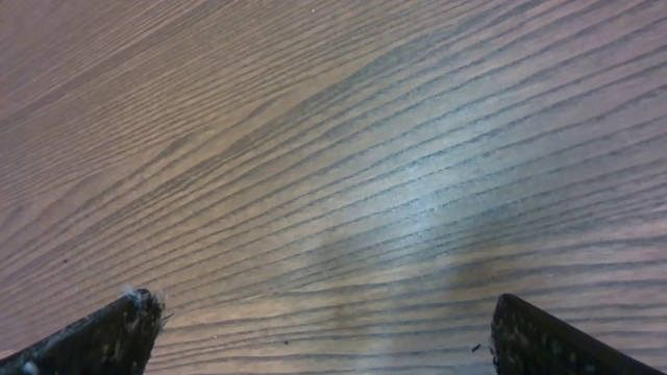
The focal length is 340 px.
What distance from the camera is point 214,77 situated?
0.786 ft

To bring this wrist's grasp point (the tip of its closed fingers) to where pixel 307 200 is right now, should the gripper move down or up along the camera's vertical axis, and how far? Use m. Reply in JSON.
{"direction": "up", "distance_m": 0.026}

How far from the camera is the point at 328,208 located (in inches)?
7.78

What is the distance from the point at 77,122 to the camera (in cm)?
28.5

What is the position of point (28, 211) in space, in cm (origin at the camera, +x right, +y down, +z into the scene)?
(-26.4, 2.3, 29.3)

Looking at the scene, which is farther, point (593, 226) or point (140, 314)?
point (593, 226)

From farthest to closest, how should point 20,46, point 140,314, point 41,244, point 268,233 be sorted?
point 20,46, point 41,244, point 268,233, point 140,314

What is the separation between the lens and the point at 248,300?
208mm

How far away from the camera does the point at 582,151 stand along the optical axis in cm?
15.8

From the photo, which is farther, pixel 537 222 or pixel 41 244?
pixel 41 244

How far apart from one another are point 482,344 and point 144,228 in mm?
229

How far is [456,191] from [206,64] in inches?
7.57

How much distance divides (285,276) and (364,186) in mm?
71

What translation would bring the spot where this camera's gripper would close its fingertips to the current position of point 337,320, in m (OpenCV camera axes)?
(0.004, 0.040, 0.093)

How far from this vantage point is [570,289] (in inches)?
6.00

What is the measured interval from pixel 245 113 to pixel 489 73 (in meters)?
0.15

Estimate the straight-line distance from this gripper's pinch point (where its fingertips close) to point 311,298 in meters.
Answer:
0.10

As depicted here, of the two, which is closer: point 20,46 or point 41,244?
point 41,244

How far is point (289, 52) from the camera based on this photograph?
221 mm

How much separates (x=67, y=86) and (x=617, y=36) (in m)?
0.39

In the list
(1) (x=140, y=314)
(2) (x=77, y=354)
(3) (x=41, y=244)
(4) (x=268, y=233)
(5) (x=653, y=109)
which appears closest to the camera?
(2) (x=77, y=354)

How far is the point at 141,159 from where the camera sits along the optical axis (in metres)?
0.25

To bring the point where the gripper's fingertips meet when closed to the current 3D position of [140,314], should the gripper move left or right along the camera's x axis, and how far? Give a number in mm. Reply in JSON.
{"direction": "left", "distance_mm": 48}

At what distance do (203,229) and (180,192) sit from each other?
3.4 centimetres

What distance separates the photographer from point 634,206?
14.8cm

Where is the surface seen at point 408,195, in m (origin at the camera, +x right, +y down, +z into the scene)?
(0.042, 0.005, 0.183)

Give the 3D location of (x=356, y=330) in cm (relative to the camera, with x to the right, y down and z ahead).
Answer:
(1.4, 7.9, 18.3)
